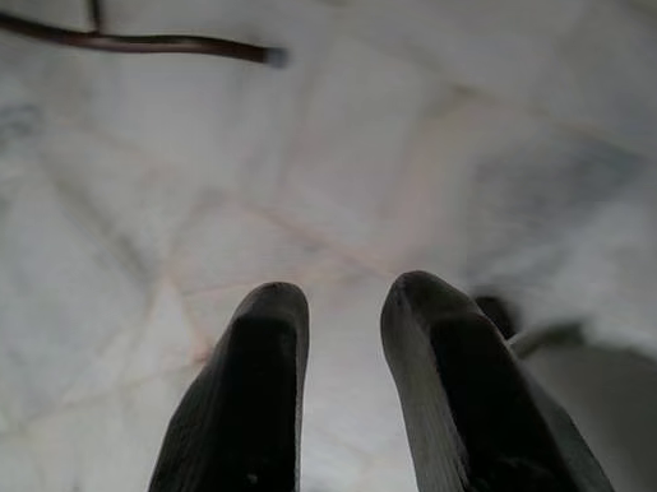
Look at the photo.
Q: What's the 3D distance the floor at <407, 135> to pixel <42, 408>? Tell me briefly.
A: approx 0.720 metres
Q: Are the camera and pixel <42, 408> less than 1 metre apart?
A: yes
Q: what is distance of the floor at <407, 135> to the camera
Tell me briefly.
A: Close to 0.689 metres.
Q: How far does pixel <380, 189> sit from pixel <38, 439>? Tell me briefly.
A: 0.688 metres or so.
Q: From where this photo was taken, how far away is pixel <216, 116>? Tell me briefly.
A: Estimated at 0.778 metres.
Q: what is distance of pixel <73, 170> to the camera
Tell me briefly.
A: About 0.818 metres.
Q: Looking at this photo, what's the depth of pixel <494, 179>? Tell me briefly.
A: 0.647 metres from the camera.
